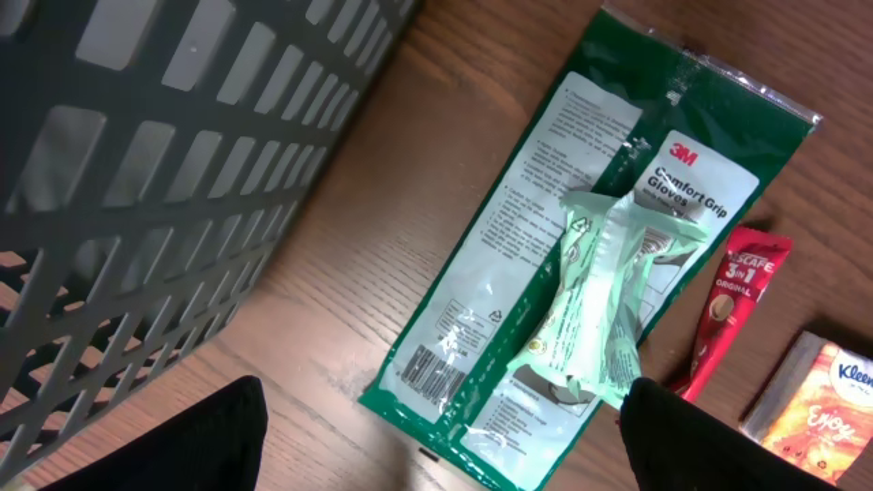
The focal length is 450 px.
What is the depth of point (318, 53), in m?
0.171
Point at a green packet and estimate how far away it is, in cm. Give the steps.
Pixel: (580, 353)
Opposite edges: (554, 387), (640, 206)
Apparent span = √((640 − 554)² + (387 − 206)²) = 200 px
Actual span ≈ 11.7 cm
Distance = focal length × actual span ÷ apparent span = 450 × 11.7 ÷ 200 = 26.3 cm
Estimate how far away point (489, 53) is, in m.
0.283
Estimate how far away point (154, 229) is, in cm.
14.0
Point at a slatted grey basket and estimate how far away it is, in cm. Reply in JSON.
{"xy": [180, 100], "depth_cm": 11.5}
